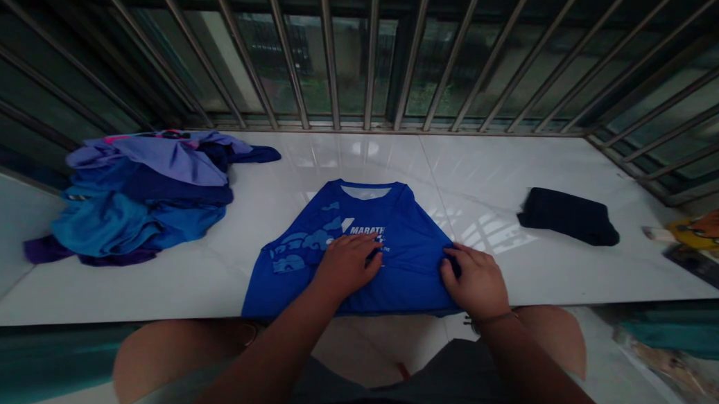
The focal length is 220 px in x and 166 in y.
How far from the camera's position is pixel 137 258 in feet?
1.396

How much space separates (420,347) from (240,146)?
3.752 ft

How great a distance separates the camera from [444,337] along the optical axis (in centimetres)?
83.7

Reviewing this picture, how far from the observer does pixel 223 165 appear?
1.909ft

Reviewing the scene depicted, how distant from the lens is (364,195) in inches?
21.62

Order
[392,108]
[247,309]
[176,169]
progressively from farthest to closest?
[392,108] > [176,169] > [247,309]

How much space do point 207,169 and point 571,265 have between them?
47.44 inches

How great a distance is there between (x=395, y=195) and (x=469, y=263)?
0.869 feet

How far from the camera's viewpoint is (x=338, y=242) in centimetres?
42.9

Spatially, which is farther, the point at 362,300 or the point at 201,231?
the point at 201,231

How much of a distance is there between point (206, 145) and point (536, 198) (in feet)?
2.737

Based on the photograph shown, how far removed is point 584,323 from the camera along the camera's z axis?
94.1 cm

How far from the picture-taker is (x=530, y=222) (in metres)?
0.476

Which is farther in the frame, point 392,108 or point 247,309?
point 392,108

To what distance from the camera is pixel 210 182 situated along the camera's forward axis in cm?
46.5

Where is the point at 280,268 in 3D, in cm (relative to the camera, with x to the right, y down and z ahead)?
(-14.8, 16.9, 41.1)

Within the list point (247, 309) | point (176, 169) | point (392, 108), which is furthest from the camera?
point (392, 108)

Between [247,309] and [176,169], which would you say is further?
[176,169]

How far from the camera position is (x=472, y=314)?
0.335 metres

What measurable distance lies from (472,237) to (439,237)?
0.906m

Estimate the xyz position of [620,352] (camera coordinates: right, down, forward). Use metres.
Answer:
(1.153, 0.880, 0.852)

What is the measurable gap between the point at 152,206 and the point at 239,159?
0.251 m

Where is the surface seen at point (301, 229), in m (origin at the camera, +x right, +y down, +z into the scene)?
(-0.125, 0.082, 0.475)
